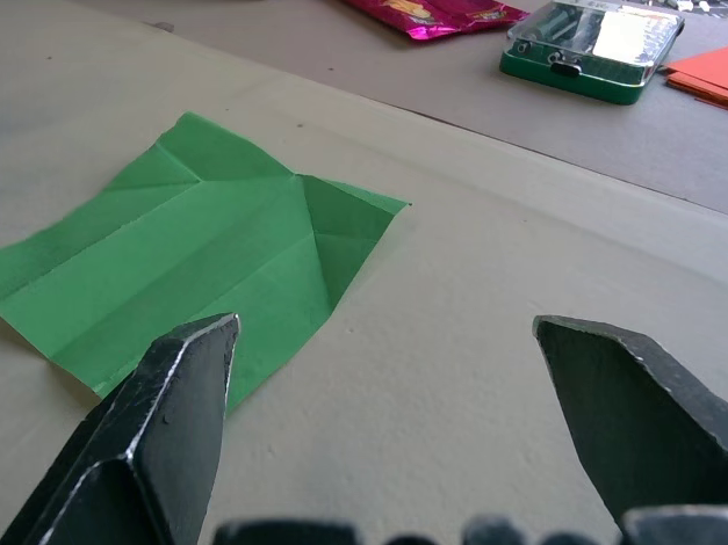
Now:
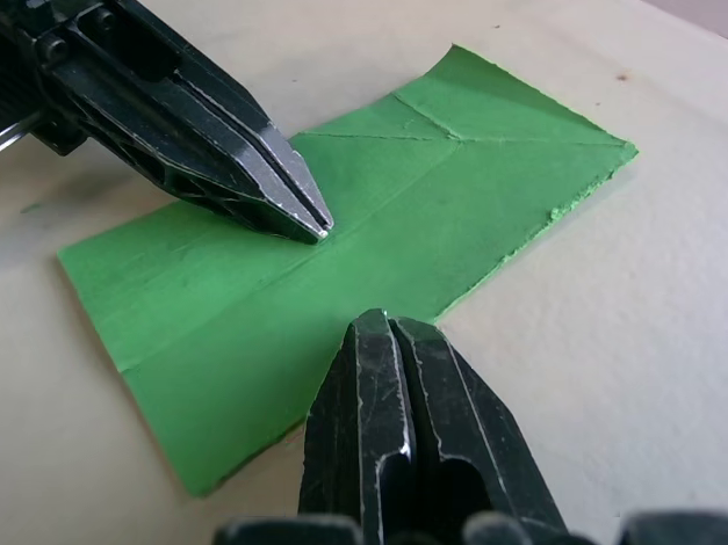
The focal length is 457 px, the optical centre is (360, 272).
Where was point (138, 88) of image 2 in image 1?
out of view
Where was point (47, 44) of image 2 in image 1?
out of view
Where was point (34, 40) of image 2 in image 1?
out of view
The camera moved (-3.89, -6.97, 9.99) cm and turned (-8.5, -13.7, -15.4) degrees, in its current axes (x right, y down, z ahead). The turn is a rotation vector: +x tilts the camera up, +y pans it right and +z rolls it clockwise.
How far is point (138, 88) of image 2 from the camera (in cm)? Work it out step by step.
Match in image 1: out of view, so can't triangulate
Depth: about 10.8 cm
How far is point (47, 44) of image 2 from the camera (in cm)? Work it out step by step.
Match in image 1: out of view, so can't triangulate
Depth: about 10.2 cm
